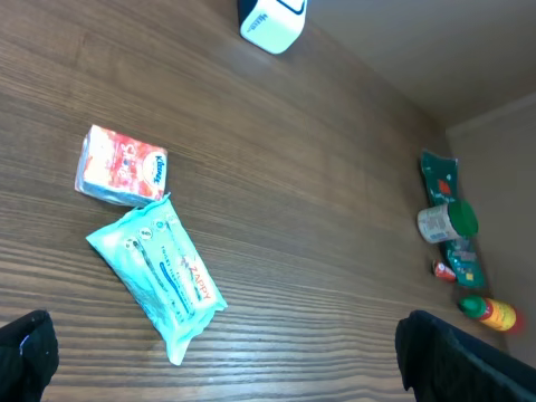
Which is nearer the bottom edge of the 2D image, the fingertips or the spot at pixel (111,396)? the spot at pixel (111,396)
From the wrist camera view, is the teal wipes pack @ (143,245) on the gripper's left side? yes
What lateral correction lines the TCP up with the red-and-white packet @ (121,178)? 9.2 centimetres to the left
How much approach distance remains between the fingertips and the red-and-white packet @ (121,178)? 20.8 centimetres
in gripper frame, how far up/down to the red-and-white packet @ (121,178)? 4.3 centimetres down
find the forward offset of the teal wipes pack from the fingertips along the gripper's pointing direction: 17.6 centimetres
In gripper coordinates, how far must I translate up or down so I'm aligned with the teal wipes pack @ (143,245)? 8.8 centimetres down
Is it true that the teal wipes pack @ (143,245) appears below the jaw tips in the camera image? no
